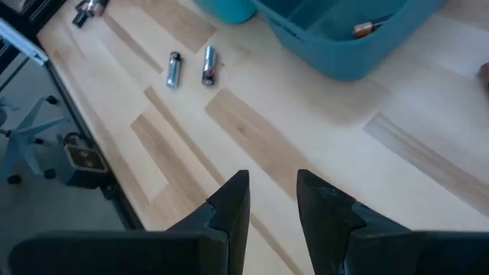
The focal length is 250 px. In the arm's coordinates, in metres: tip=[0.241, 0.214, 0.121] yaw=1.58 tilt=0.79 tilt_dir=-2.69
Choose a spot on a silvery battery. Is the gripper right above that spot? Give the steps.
Silvery battery: at (176, 57)
Where the gripper would land: (316, 205)
Error right in the picture: about -0.162 m
Error up in the picture: about 0.196 m
Picture right, in the arm's axes = (cos(yaw), sin(yaw)) = (cos(1.58), sin(1.58)) = (-0.009, 1.000)
Picture up, in the arm's axes = (-sin(yaw), cos(yaw)) = (-1.000, -0.009)
Move = error right * picture right + error up * picture up = -0.162 * (-0.009, 1.000) + 0.196 * (-1.000, -0.009) = (-0.195, -0.164) m
New position = tip + move = (0.241, 0.214) + (-0.195, -0.164) = (0.046, 0.050) m
Distance to move = sqrt((-0.195)^2 + (-0.164)^2) = 0.255 m
Lined up (within 0.02 m)? 0.255 >= 0.02, so no
